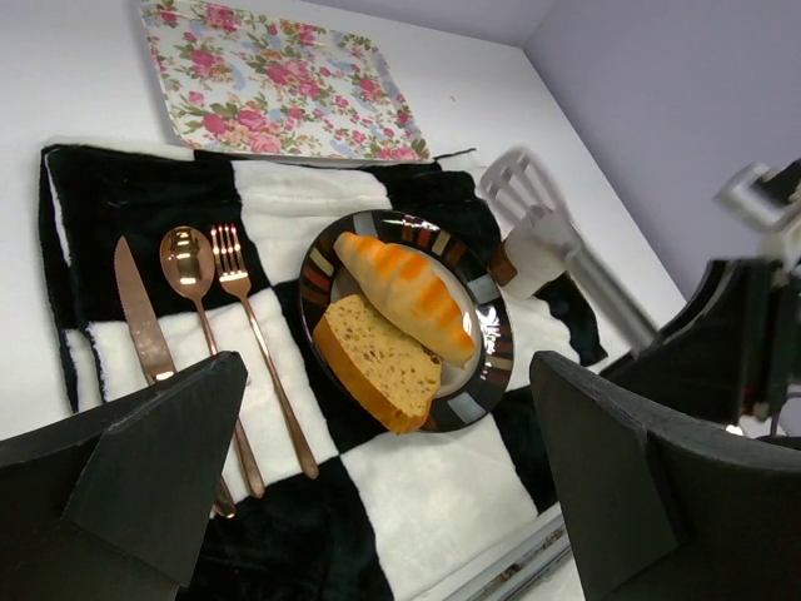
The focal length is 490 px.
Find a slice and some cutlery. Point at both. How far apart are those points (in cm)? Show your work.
Slice: at (384, 368), depth ~ 37.8 cm
Cutlery: at (234, 281), depth ~ 39.4 cm
Difference in the image plane ~ 14.0 cm
Depth difference = 39.4 - 37.8 = 1.6 cm
Total distance = sqrt(difference in the image plane**2 + depth difference**2) = sqrt(14.0**2 + 1.6**2) = 14.1 cm
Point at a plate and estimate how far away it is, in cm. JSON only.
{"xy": [254, 84], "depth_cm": 52.3}
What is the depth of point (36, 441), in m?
0.080
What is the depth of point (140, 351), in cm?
33.0
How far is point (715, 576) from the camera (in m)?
0.066
